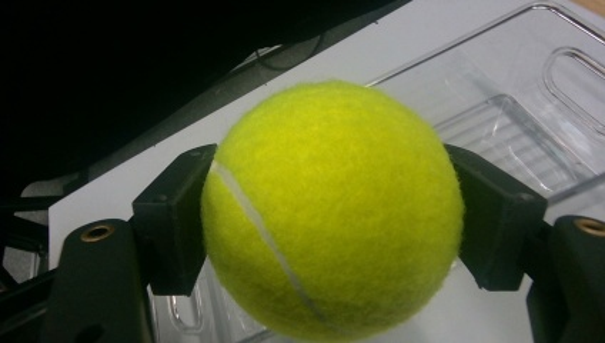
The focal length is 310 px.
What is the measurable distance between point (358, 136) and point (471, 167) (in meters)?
0.038

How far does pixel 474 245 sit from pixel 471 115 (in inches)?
7.15

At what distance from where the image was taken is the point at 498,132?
0.719ft

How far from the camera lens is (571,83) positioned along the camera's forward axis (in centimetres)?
22.2

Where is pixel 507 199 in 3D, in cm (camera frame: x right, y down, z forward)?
(4.6, 0.6, 6.9)

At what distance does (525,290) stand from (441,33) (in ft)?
0.708

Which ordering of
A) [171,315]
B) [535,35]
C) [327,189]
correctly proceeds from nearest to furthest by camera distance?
[327,189] → [171,315] → [535,35]

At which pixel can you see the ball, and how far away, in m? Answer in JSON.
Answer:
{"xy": [331, 210], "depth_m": 0.064}

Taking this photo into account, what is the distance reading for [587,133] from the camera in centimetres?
20.2

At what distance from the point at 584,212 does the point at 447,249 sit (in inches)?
6.81

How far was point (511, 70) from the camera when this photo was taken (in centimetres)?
24.0

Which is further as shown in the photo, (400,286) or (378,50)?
(378,50)

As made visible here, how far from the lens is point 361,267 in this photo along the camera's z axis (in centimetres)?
6.5

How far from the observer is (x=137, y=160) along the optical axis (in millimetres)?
305

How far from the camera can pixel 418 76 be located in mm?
260

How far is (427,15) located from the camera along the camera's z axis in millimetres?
291

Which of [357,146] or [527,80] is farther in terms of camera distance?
[527,80]

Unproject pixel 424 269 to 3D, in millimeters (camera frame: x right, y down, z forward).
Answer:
(28, 22, 70)
